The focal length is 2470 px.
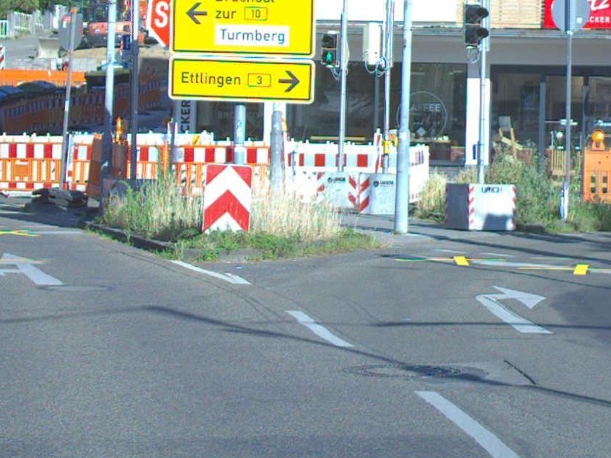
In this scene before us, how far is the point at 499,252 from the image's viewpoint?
2821 centimetres

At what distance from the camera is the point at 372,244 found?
1124 inches

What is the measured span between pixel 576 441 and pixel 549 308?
8.68 m

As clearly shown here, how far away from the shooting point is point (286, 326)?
18.4 metres

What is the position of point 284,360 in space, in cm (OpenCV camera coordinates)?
(-13, 84, 1586)

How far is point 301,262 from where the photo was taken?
26.2 metres

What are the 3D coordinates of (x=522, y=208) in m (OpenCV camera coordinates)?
(2.88, -0.27, 32.80)

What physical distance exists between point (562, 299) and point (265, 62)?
8595 mm

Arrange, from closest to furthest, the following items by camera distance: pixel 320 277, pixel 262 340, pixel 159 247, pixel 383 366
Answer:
pixel 383 366, pixel 262 340, pixel 320 277, pixel 159 247

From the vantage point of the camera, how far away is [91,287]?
22352 mm

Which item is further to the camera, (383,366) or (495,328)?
(495,328)

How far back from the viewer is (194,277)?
2324cm

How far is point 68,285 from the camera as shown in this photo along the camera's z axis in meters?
22.2

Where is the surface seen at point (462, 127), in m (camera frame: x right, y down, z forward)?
(3.14, -2.01, 49.16)

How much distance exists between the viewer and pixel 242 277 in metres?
23.4

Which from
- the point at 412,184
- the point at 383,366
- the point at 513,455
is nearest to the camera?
the point at 513,455

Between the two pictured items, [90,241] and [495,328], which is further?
[90,241]

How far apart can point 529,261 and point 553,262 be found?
1.43ft

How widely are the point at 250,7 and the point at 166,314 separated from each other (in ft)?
33.4

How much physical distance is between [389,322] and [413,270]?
578 cm

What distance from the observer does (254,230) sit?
26801 mm

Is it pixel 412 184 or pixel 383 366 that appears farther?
pixel 412 184

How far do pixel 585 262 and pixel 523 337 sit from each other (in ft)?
29.7
